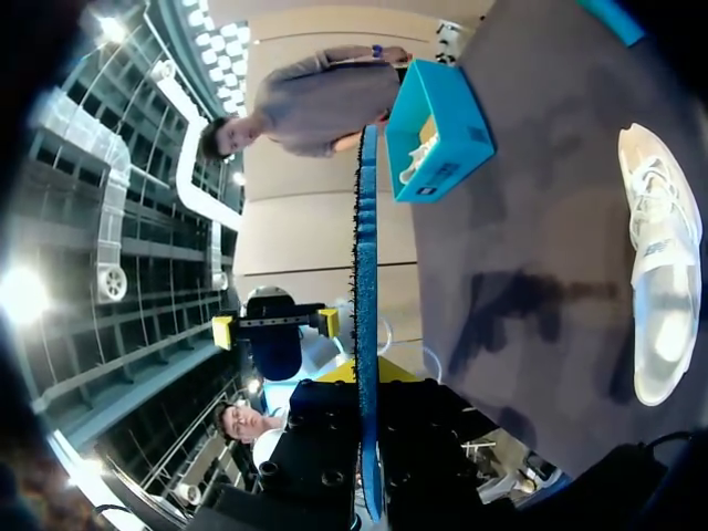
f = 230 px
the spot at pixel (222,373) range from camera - 5.580 metres
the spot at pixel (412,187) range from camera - 0.621 metres
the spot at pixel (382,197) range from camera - 1.904 metres
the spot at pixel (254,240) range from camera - 1.655 metres
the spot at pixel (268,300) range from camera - 0.282 metres
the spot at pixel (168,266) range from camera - 3.952 metres
